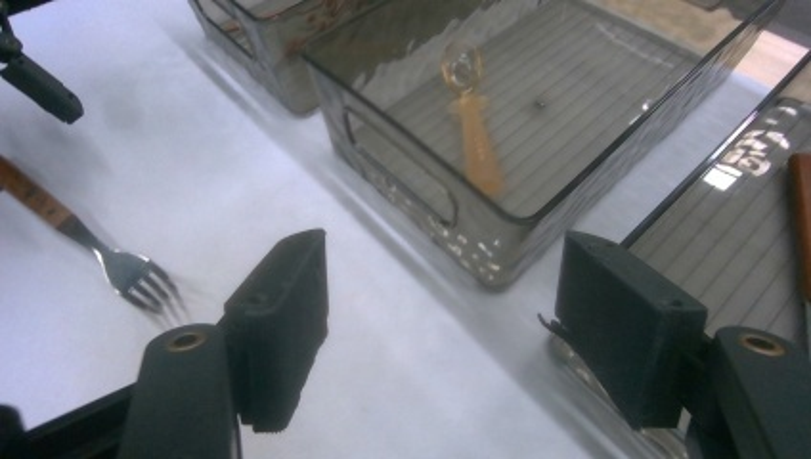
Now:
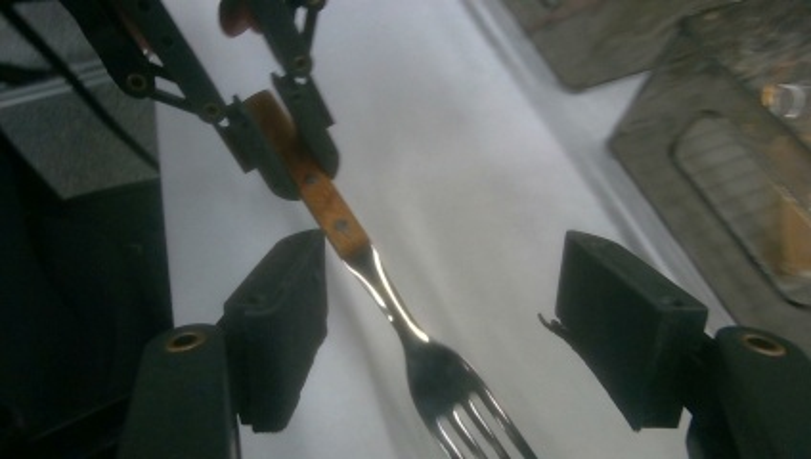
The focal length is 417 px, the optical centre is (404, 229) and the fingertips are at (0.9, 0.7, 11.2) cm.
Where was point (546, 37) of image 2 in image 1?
[269, 82]
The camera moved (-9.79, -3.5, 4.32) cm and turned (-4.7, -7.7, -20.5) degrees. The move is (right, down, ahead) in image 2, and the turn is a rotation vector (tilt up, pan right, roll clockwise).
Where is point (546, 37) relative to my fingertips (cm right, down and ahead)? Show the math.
Match in image 1: (269, 82)
Lens distortion: small
Corrected for the turn = (269, 82) rotated by (4.7, 7.7, 20.5) degrees = (390, 18)
Parallax in x = 390 - 546 = -156 px
Pixels from centre = 390 - 404 = -14 px
Depth = (focal length · move right - pixels from centre · move ahead) / parallax = (417 · (-9.79) - (-14) · 4.32) / (-156) = (-4082.43 - (-60.48)) / (-156) = -4021.95 / (-156) = 25.8 cm
Right of the camera = (x - centre x) · depth / focal length = (546 - 404) · 25.8 / 417 = 8.8 cm
Down from the camera = (y - centre y) · depth / focal length = (37 - 229) · 25.8 / 417 = -11.9 cm
From the fingertips = (right, down, depth) - fingertips = (8.8, -11.9, 25.8) - (0.9, 0.7, 11.2) = (7.9, -12.6, 14.6) cm
If I closed now, would that point be between the fingertips? no
